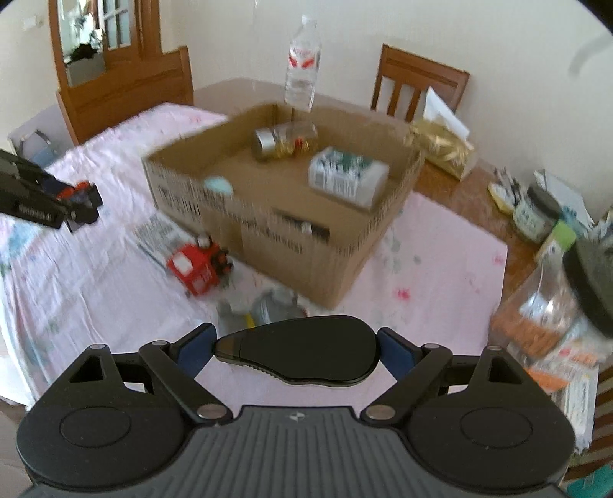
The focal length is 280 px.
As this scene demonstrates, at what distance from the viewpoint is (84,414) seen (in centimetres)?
4.4

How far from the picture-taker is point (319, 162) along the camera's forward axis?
1.033 feet

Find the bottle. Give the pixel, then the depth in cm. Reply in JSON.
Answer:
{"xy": [302, 72], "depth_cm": 48.0}

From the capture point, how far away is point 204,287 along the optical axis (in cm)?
24.3

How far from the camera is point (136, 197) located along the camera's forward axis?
0.339 meters

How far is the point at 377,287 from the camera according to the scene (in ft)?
0.902

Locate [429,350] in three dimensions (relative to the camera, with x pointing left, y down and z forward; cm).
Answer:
(-4.8, 3.2, 9.2)

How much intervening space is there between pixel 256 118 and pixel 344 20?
1067mm

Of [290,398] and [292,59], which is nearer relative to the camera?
[290,398]

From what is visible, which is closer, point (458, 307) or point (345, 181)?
point (458, 307)

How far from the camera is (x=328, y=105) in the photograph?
59.9 centimetres

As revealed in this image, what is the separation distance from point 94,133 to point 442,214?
770 millimetres

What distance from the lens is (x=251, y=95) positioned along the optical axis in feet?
2.023

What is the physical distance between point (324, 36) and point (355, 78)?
26.6cm

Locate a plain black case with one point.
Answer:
(302, 354)

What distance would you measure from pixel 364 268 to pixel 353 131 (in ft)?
0.696

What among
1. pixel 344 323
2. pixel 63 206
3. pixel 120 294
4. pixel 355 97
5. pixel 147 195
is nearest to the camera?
pixel 344 323

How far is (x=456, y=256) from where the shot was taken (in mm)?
312

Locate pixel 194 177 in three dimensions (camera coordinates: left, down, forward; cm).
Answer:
(13.5, -11.3, 34.8)
